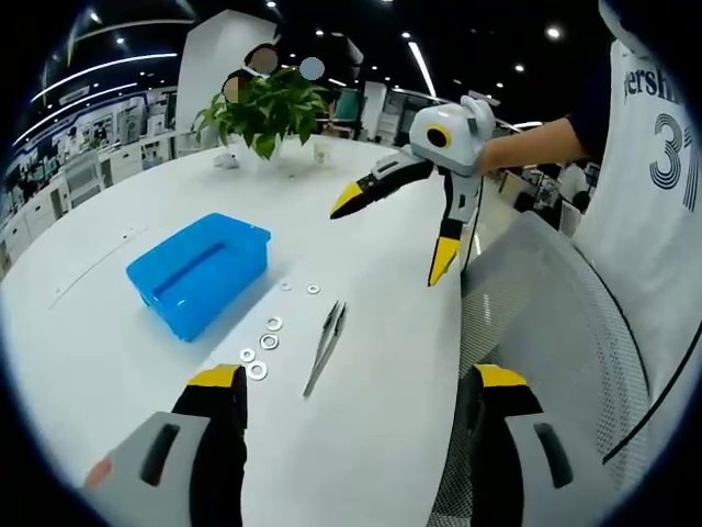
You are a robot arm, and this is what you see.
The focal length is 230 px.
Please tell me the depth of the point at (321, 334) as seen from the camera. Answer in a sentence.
The point at (321, 334) lies at roughly 23.8 centimeters from the camera.

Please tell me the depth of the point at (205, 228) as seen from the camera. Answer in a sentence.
The point at (205, 228) lies at roughly 29.0 centimeters from the camera.

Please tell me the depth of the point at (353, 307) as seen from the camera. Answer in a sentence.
The point at (353, 307) lies at roughly 27.8 centimeters from the camera.

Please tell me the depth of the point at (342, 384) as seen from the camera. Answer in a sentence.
The point at (342, 384) lies at roughly 19.5 centimeters from the camera.

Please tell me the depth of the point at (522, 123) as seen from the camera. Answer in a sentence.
The point at (522, 123) lies at roughly 390.3 centimeters from the camera.

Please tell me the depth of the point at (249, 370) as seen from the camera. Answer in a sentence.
The point at (249, 370) lies at roughly 18.5 centimeters from the camera.

